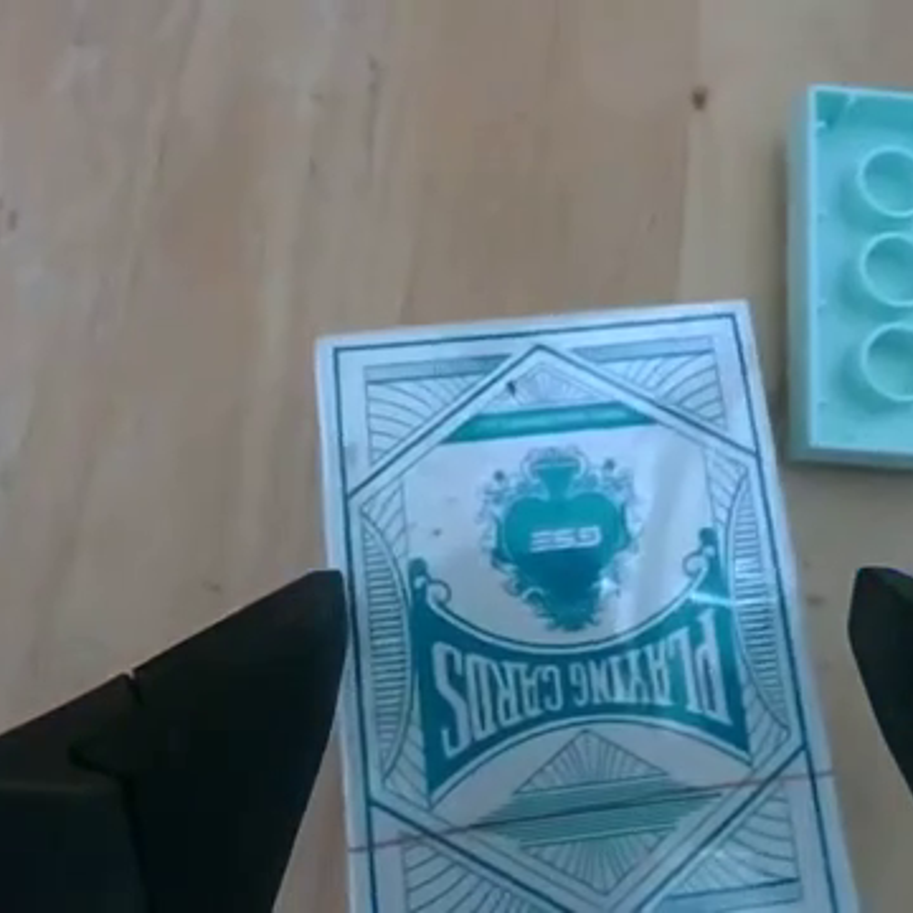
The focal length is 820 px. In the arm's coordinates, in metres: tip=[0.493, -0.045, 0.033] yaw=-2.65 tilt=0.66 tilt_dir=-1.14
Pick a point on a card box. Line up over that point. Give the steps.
Card box: pixel (574, 617)
Going straight down, the gripper lands at: (592, 602)
Offset right in the image ≈ -0.003 m
Offset up in the image ≈ -0.002 m
Image right, in the arm's axes = (cos(yaw), sin(yaw)) = (cos(-2.65), sin(-2.65)) = (-0.882, -0.472)
Image up, in the arm's axes = (-sin(yaw), cos(yaw)) = (0.472, -0.882)
Move = offset right * image right + offset up * image up = -0.003 * (-0.882, -0.472) + (-0.002) * (0.472, -0.882) = (0.002, 0.003) m
New position = tip + move = (0.493, -0.045) + (0.002, 0.003) = (0.495, -0.042) m
Length of the move = sqrt(0.002^2 + 0.003^2) = 0.004 m
Lined up to begin with (within 0.02 m)? 0.004 < 0.02, so yes
